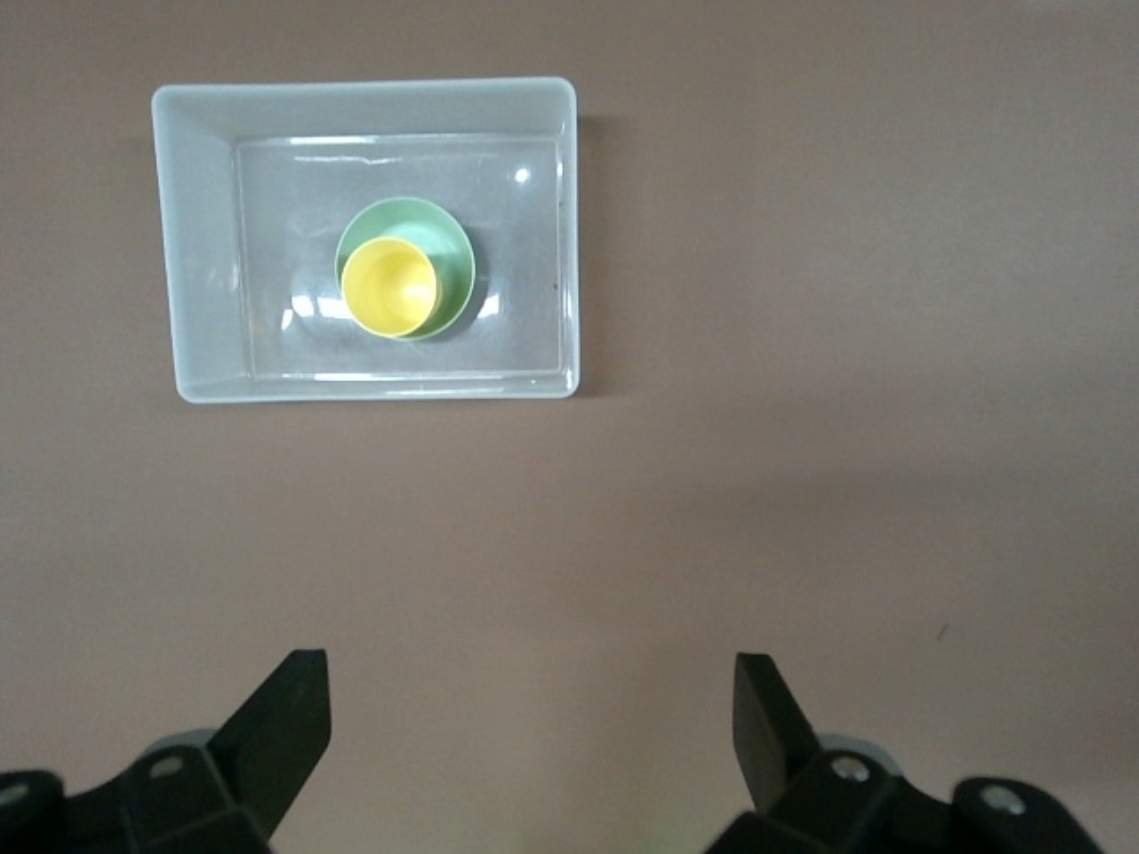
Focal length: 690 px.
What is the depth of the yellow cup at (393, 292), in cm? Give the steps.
True span: about 7.9 cm
Edge pixels: (368, 243), (413, 332)
Apparent span = sqrt((413 - 368)^2 + (332 - 243)^2) = 100 px
Distance = focal length * true span / apparent span = 690 * 7.9 / 100 = 54.5 cm
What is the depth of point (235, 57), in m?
0.60
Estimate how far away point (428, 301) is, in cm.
58.3
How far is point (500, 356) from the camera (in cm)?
63.9
